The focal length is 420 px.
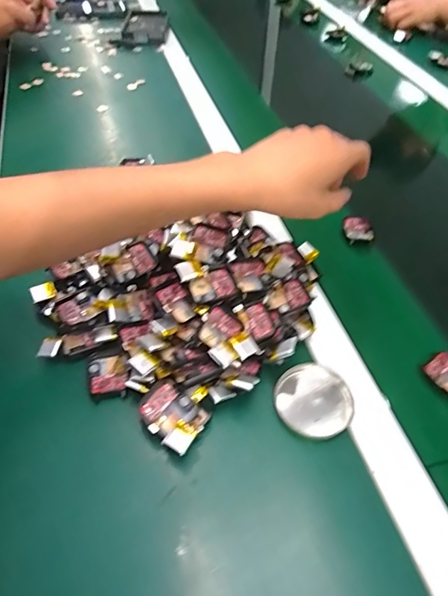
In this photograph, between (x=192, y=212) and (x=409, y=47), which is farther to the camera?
(x=409, y=47)

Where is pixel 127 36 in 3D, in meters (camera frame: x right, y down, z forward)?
(-0.194, -0.528, 0.853)

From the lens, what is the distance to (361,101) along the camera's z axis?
4.138 ft

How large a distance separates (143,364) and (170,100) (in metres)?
0.578

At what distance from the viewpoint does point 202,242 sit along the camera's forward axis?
1.314ft

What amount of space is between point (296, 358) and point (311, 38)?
44.81 inches

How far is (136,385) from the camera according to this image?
0.350 meters

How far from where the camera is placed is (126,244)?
0.400m

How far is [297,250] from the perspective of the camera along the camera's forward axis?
443mm

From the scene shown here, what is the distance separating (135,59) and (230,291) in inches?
26.18

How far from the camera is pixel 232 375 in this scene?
1.136 ft

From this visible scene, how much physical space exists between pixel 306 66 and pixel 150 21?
0.558 m

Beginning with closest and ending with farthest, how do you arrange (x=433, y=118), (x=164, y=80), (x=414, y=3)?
(x=164, y=80), (x=414, y=3), (x=433, y=118)

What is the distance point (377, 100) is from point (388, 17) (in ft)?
0.991

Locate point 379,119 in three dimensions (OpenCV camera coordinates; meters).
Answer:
(0.470, -0.539, 1.276)

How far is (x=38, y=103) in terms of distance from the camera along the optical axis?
72.1 centimetres

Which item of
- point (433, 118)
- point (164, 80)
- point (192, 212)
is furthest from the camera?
point (433, 118)

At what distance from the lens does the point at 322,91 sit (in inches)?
50.14

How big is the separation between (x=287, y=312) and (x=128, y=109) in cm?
52.9

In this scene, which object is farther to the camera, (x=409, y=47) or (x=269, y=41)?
(x=269, y=41)

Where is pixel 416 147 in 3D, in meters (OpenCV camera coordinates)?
(0.575, -0.450, 1.261)

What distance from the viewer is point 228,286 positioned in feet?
1.219

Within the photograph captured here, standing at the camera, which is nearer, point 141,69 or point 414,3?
point 141,69
